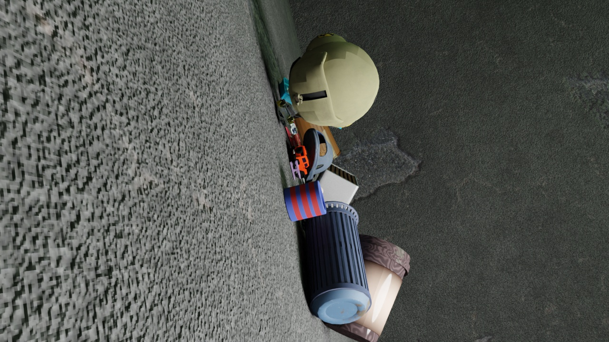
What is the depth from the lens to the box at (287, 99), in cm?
132.9
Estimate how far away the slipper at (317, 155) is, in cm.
127.9
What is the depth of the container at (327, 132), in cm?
145.2
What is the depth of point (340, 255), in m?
0.906
